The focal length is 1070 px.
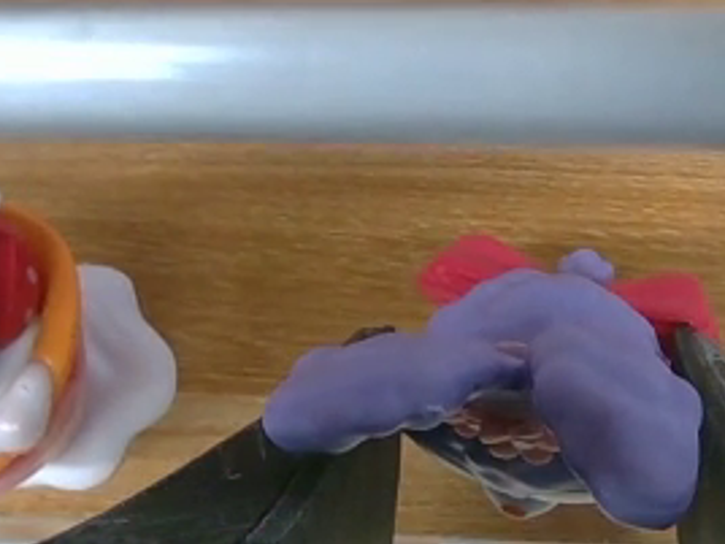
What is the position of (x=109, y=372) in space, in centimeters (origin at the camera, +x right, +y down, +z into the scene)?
(-4.1, 1.6, 18.7)

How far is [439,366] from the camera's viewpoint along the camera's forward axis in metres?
0.114

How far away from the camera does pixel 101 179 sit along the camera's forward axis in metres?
0.211

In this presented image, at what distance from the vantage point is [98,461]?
18.7cm

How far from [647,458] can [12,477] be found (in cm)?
9.2

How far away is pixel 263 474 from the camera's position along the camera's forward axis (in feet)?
0.314

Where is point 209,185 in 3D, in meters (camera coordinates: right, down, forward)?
(-0.028, -0.016, 0.205)

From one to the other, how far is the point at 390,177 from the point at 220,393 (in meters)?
0.048

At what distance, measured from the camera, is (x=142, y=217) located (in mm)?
206

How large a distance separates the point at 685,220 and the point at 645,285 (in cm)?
3.4

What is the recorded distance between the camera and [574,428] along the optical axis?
0.109 m

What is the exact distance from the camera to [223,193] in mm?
204

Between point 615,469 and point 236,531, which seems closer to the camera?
point 236,531

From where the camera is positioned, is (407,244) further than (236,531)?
Yes

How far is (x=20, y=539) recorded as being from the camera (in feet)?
0.632

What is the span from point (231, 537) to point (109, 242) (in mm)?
131

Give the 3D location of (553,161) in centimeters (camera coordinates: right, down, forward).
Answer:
(3.5, -2.0, 19.0)

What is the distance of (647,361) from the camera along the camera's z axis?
117 mm

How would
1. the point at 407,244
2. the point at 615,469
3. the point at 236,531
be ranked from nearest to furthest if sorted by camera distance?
the point at 236,531, the point at 615,469, the point at 407,244

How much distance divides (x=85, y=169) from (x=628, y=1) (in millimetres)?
109

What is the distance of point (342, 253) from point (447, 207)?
0.021m

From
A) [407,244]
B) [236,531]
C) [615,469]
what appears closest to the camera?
[236,531]

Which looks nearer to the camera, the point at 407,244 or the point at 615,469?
the point at 615,469
